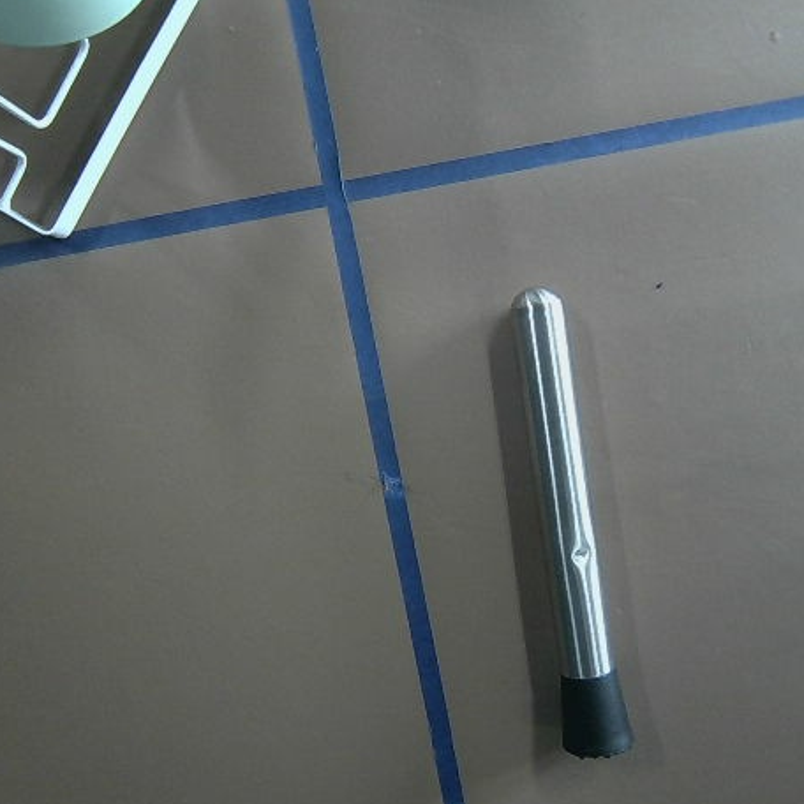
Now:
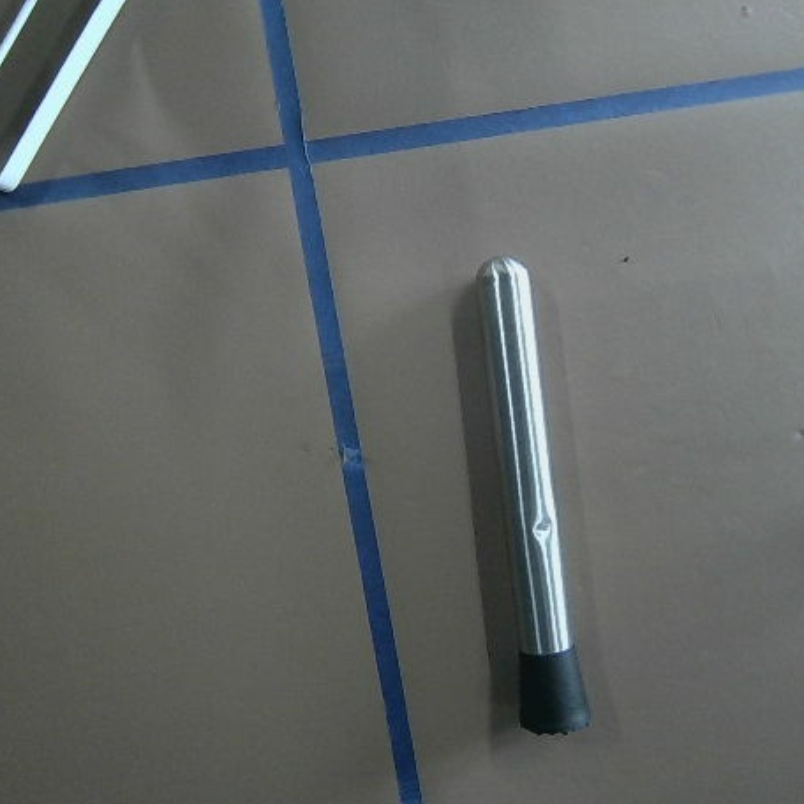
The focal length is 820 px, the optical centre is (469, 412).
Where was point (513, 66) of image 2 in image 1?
[543, 100]
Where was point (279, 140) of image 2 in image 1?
[318, 180]
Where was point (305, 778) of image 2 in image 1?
[354, 799]
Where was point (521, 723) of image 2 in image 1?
[564, 747]
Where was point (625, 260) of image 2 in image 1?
[658, 286]
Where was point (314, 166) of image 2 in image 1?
[352, 205]
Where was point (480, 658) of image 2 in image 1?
[522, 681]
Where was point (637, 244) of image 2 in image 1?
[670, 270]
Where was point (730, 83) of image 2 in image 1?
[760, 108]
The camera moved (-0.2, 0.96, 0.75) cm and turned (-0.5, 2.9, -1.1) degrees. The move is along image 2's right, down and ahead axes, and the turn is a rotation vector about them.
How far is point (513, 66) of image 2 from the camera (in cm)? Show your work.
In image 1: (543, 100)
Lens distortion: small
Corrected for the turn = (543, 100) rotated by (0.5, -2.9, 1.1) degrees = (508, 94)
Disparity in y = 94 - 66 = 28 px
Pixels from centre = 94 - 412 = -318 px
Depth = (focal length · move down - pixels from centre · move ahead) / disparity = (820 · 0.96 - (-318) · 0.75) / 28 = (787.2 - (-238.5)) / 28 = 1025.7 / 28 = 36.6 cm
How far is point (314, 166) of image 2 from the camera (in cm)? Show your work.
In image 1: (352, 205)
Lens distortion: small
Corrected for the turn = (352, 205) rotated by (0.5, -2.9, 1.1) degrees = (313, 193)
Disparity in y = 193 - 166 = 27 px
Pixels from centre = 193 - 412 = -219 px
Depth = (focal length · move down - pixels from centre · move ahead) / disparity = (820 · 0.96 - (-219) · 0.75) / 27 = (787.2 - (-164.25)) / 27 = 951.45 / 27 = 35.2 cm
